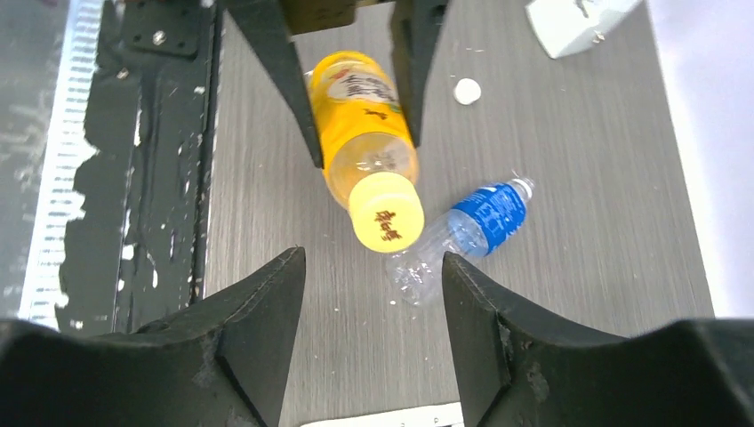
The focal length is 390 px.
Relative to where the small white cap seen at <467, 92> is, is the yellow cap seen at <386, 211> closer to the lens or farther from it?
closer
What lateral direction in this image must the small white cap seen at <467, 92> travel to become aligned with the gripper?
left
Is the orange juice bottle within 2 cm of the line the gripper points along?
yep
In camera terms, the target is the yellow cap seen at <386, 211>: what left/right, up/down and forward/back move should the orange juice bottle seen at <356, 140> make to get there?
right by 1.4 cm; down by 3.5 cm; back by 3.2 cm
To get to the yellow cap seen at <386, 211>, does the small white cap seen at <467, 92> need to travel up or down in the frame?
down
